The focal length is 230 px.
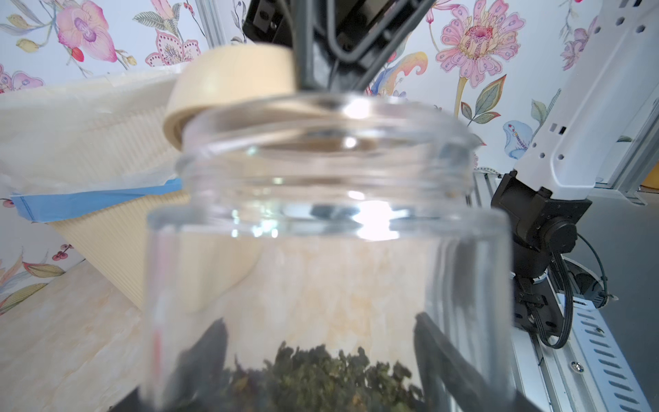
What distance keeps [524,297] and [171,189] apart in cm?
45.6

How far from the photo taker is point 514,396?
0.208ft

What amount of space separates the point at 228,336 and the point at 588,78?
359mm

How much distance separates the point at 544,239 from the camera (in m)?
0.269

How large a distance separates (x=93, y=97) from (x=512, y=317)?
20.05 inches

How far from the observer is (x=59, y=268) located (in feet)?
1.494

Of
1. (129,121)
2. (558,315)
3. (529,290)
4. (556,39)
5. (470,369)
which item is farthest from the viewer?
(556,39)

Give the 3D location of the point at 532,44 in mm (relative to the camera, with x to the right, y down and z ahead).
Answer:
(409, -291, 457)

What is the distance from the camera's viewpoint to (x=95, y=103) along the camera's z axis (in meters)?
0.190

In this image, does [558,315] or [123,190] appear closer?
[123,190]

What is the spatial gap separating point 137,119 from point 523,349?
1.559 ft

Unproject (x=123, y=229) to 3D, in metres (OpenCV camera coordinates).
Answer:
(-0.227, 0.030, 0.259)

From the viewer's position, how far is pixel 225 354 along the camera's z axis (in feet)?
0.271

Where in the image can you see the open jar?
[327,221]

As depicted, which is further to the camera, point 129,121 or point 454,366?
point 129,121

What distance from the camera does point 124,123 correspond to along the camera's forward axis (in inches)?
7.69

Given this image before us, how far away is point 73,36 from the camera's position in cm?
43.3

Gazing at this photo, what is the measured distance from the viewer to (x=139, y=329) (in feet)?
1.143
